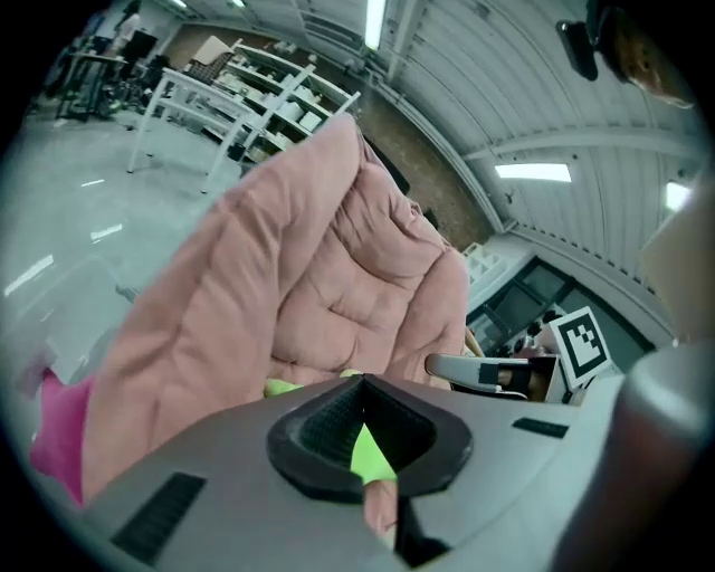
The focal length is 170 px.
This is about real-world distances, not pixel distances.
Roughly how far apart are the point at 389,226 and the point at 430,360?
0.322 m

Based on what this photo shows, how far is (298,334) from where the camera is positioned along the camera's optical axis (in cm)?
32.1

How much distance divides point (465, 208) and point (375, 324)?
12.272 feet

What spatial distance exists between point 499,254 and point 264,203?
395.9 cm

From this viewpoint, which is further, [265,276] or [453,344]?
[453,344]

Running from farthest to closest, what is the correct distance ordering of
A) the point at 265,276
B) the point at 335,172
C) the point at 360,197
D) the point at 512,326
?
the point at 512,326 → the point at 360,197 → the point at 335,172 → the point at 265,276

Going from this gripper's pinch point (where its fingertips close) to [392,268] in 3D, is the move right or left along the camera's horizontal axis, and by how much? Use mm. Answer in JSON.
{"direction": "right", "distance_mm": 79}

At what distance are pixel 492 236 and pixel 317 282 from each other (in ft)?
14.237

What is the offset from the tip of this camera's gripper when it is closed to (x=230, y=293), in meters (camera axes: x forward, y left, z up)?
(0.028, 0.132, 0.050)

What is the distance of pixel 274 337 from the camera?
0.938 feet

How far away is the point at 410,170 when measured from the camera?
105.78 inches

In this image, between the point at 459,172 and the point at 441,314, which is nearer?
the point at 441,314

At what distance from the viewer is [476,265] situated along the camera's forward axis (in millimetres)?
2864

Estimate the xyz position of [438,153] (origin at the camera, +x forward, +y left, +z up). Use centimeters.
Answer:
(248.5, -146.1, 255.3)

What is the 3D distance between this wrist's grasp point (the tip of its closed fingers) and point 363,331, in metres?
0.342

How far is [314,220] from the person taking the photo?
0.247 meters

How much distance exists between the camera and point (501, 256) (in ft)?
8.296

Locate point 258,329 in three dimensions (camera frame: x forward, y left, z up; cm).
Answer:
(17.0, 11.4, -4.5)

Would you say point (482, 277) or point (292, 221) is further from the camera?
point (482, 277)

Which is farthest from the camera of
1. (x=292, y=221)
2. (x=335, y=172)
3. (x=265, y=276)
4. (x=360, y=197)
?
(x=360, y=197)

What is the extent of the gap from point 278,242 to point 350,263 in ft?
0.757

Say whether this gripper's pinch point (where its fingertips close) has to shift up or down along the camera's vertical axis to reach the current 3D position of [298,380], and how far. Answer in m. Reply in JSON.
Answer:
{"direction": "down", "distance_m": 0.146}

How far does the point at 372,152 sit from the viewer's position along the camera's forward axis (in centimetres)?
34.4

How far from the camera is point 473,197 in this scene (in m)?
2.837

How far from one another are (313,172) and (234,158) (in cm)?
323.2

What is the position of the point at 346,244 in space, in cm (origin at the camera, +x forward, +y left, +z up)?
(38.2, 3.1, 10.5)

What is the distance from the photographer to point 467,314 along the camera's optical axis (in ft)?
9.579
